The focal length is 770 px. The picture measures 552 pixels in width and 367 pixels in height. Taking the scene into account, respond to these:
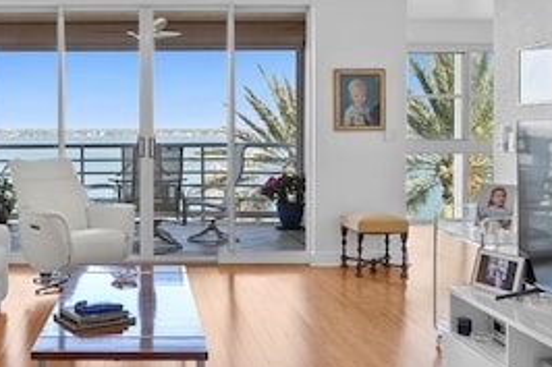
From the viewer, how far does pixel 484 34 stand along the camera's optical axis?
10.2 metres

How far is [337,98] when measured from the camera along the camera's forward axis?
7.07m

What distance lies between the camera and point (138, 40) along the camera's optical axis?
22.8ft

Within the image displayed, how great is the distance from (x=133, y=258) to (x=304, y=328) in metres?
2.60

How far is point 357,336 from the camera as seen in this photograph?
4.78m

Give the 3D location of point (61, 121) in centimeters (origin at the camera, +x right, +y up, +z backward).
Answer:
(-199, 57, -690)

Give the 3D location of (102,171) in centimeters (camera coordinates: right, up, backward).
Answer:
(-163, 11, -710)

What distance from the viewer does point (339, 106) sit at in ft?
23.2

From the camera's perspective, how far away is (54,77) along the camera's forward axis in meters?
6.90

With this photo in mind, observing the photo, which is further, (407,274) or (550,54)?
(407,274)

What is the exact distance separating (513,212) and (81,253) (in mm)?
2968

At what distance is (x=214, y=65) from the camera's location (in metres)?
7.09

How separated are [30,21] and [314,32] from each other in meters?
2.64

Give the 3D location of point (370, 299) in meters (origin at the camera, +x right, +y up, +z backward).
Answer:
(0.66, -0.83, -5.82)

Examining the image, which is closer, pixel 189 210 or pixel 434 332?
pixel 434 332

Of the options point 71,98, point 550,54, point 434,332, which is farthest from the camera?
point 71,98

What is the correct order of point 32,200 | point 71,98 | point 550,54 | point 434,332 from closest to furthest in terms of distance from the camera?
point 550,54
point 434,332
point 32,200
point 71,98

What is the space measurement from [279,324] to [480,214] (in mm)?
1488

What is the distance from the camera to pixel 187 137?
7112 mm

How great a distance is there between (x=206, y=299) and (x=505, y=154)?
2383mm

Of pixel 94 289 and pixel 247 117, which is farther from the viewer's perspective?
pixel 247 117

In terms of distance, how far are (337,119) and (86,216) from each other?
2452 mm

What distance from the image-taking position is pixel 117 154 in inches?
279
